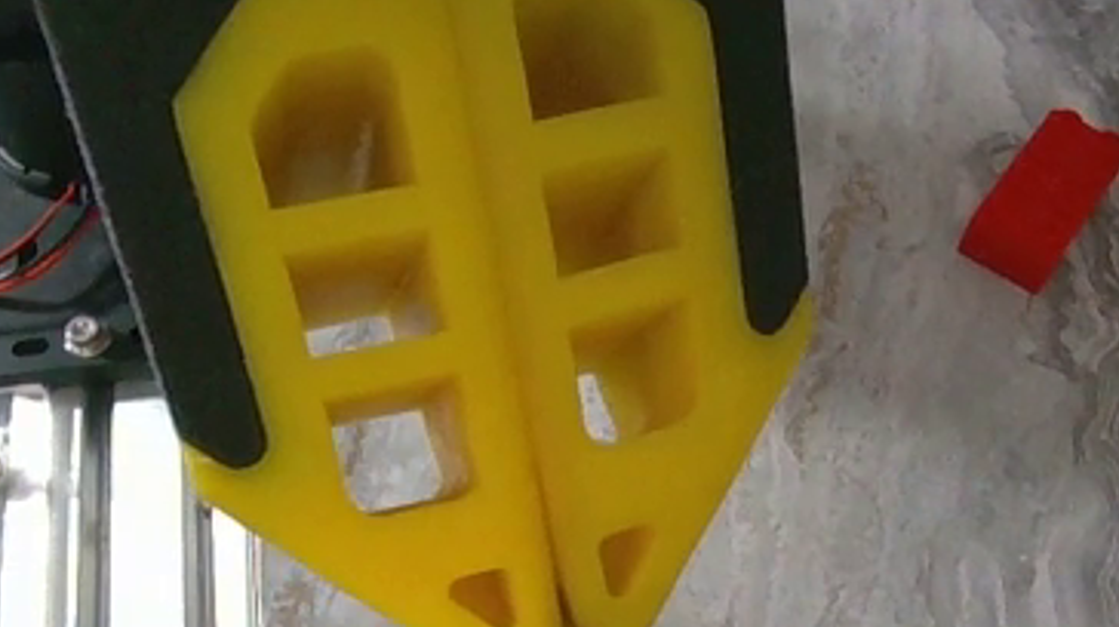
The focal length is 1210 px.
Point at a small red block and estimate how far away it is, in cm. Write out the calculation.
Position in the image: (1019, 235)
Edges: (1006, 172), (1083, 222)
Size in pixels = sqrt((1083 - 1006)^2 + (222 - 172)^2) = 92 px
Physical size ≈ 3.1 cm
Distance from the camera = focal length * physical size / size in pixels = 1210 * 3.1 / 92 = 40.8 cm
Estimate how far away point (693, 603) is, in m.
0.35
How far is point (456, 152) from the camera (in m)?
0.09
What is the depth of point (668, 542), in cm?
10.0
